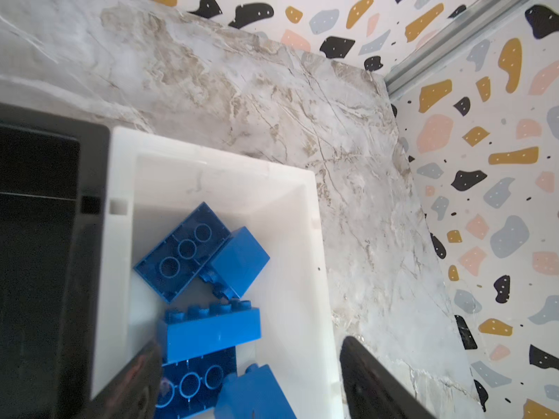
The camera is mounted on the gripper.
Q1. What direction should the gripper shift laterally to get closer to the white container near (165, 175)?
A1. left

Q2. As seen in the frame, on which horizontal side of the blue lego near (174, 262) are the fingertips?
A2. right

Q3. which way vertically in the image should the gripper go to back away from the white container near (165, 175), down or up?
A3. down

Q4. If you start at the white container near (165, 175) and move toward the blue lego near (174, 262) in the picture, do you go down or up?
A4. down

